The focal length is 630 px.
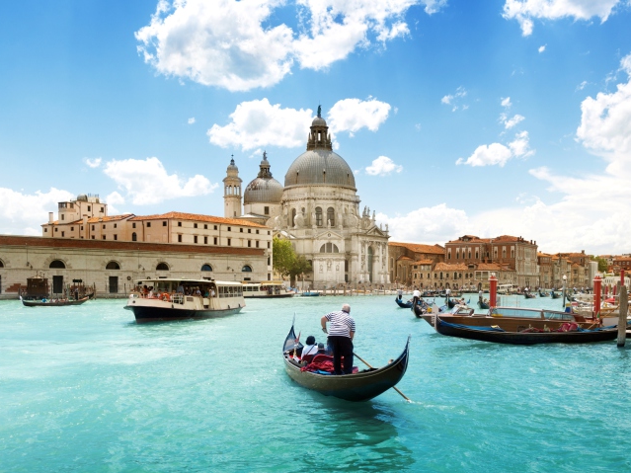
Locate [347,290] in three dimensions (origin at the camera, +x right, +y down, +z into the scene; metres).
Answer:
(3.59, 6.17, 70.89)

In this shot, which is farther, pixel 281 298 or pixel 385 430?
pixel 281 298

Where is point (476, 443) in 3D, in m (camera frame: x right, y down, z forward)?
(2.47, 3.18, 9.55)

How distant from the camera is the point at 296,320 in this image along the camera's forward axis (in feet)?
101

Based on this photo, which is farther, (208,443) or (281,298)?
(281,298)

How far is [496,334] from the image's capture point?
20537 millimetres

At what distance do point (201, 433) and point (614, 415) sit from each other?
24.0 feet

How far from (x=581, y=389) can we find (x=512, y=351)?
5.83m

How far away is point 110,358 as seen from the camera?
56.0ft

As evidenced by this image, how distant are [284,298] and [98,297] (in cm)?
1568

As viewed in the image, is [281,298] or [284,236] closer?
[281,298]

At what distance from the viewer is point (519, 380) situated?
561 inches

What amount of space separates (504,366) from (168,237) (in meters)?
39.9

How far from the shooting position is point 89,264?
1744 inches

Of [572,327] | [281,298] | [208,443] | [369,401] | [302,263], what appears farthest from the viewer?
[302,263]

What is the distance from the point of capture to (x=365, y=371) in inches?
421

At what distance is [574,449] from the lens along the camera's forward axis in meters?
9.28

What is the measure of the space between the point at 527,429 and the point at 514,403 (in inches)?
69.4

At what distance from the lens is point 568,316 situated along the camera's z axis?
22505 millimetres

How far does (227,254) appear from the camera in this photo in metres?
53.4

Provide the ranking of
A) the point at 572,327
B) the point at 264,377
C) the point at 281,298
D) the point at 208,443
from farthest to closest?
the point at 281,298, the point at 572,327, the point at 264,377, the point at 208,443

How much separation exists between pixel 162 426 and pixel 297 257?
65.4 m

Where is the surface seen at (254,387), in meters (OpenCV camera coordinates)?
(-1.31, 3.22, 13.36)
